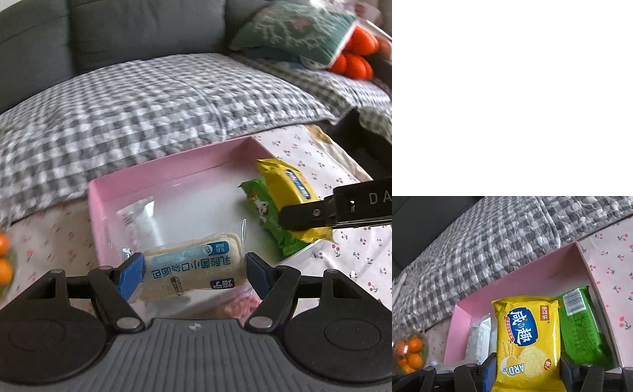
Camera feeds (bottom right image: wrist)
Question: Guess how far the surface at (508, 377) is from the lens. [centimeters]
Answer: 12.0

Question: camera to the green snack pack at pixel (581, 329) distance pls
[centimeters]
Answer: 18.2

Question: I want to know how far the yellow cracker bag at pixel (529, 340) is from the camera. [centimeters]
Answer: 12.9

